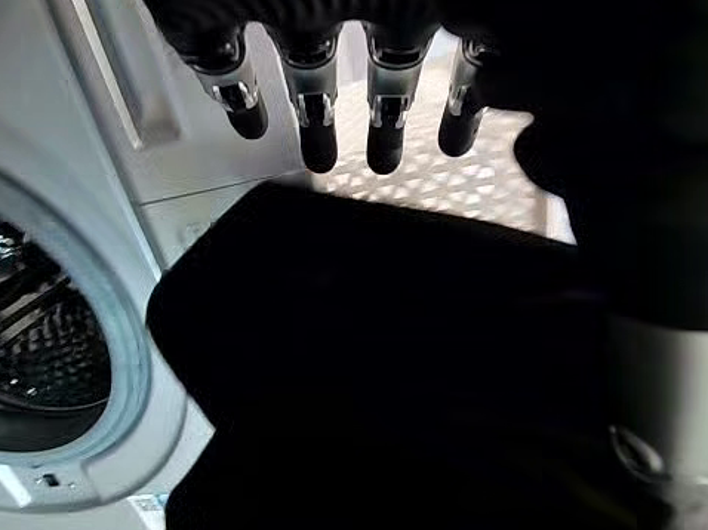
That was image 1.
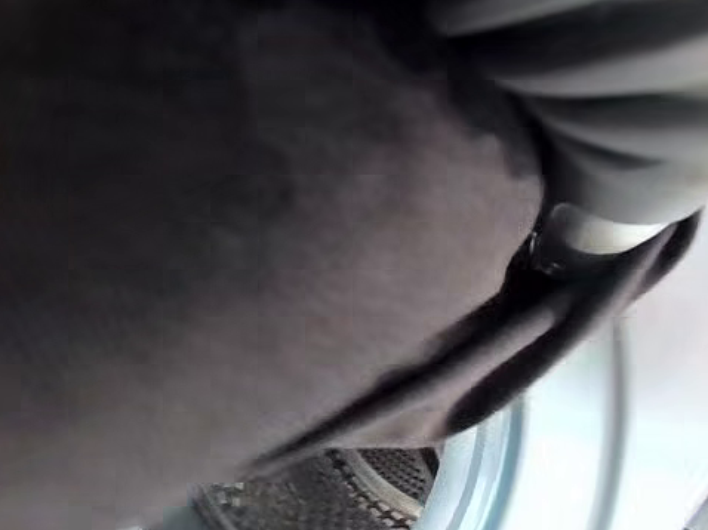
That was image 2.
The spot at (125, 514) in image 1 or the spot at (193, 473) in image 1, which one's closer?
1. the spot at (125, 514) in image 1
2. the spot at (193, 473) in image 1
2.

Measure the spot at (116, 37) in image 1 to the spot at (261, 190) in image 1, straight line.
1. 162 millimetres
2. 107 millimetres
1.

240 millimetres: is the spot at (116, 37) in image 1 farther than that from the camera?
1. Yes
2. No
1.

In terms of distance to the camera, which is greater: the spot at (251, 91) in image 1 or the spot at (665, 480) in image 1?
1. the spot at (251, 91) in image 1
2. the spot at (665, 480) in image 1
1.

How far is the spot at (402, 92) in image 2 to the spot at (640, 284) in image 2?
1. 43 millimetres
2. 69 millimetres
2.

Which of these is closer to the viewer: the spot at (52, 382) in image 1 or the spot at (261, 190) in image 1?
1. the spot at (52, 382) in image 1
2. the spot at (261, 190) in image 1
2.

